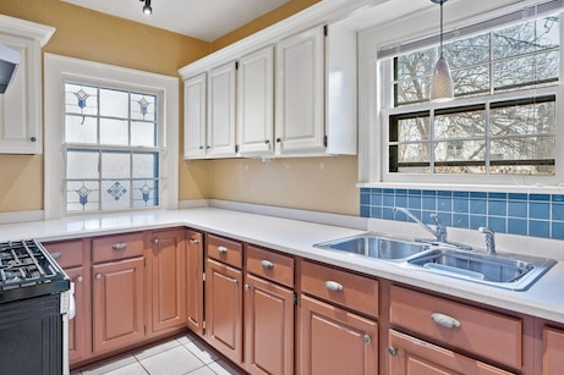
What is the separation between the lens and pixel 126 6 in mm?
2749

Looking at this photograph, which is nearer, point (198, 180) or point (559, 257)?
point (559, 257)

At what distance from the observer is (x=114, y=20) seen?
9.51ft

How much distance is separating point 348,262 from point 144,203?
7.40 feet

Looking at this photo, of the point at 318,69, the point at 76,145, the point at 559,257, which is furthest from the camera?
the point at 76,145

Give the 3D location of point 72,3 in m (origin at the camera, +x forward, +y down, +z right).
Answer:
(2.65, -1.46, -1.66)

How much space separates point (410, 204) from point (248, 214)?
1.40m

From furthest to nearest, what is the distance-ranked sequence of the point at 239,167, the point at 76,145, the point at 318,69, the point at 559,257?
the point at 239,167, the point at 76,145, the point at 318,69, the point at 559,257

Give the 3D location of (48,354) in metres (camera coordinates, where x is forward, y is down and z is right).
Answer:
(1.27, 0.62, -0.87)

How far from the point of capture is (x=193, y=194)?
3521 millimetres

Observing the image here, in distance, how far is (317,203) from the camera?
2.65 m

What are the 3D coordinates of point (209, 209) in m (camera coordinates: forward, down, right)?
(3.42, 0.21, -0.71)

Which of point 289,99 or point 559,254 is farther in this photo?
point 289,99

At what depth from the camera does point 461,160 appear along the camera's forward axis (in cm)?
202

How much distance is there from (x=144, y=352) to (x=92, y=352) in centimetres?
38

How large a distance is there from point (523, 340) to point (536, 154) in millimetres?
979

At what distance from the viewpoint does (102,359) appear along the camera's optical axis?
2.35 metres

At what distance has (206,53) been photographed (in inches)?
140

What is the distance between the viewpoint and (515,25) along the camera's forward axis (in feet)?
5.89

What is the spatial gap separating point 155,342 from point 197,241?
0.84 metres

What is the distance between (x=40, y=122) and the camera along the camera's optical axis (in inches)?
96.8

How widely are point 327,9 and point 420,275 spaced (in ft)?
5.11
